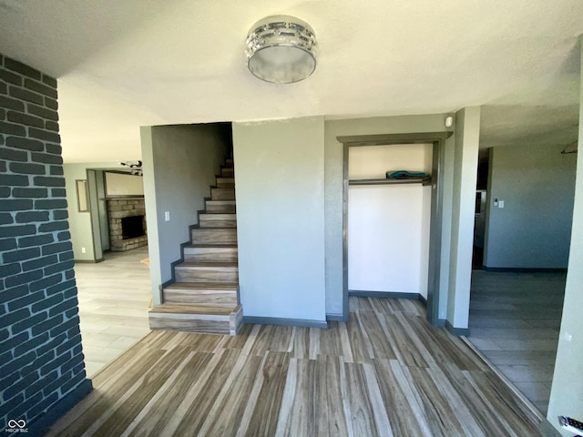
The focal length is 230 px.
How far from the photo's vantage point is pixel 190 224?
3.28m

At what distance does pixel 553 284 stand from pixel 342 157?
4063 mm

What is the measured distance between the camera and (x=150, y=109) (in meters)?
2.09

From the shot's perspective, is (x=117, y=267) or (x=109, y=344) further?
(x=117, y=267)

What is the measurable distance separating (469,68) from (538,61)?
1.22 ft

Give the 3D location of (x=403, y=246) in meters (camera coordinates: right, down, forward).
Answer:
(1.49, 0.37, 3.06)

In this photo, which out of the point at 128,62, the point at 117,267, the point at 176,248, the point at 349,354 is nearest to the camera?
the point at 128,62

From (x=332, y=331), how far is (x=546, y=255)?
4457 mm

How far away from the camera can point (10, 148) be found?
4.24 ft

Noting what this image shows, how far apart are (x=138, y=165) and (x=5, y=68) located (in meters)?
3.75

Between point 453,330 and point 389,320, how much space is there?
594 mm

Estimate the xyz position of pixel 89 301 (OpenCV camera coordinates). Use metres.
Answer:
(-2.93, 1.21, 3.32)

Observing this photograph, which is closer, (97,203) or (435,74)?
(435,74)

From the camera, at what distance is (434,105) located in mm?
2080

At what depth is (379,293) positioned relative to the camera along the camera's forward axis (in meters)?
3.20

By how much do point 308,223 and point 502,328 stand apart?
234cm

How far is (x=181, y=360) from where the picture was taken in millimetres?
2043

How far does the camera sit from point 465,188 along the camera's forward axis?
2.13 metres

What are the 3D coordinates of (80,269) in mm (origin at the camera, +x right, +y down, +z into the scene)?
(-4574, 1096, 4969)

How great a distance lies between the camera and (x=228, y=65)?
1401 mm

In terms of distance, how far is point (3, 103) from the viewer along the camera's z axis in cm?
126

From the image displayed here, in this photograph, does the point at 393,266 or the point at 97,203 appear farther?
the point at 97,203

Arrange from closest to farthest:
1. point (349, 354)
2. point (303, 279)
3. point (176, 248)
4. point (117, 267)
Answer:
point (349, 354), point (303, 279), point (176, 248), point (117, 267)
